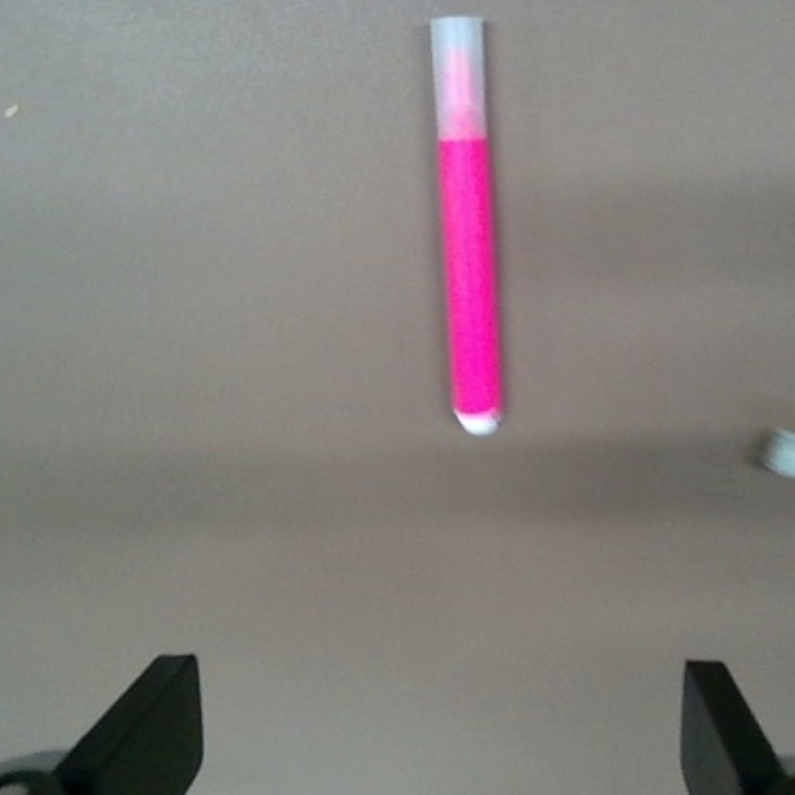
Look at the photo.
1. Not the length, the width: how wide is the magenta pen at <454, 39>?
1.7 centimetres
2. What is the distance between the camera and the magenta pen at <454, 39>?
25.2 centimetres
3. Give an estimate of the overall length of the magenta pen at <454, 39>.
13.5 centimetres
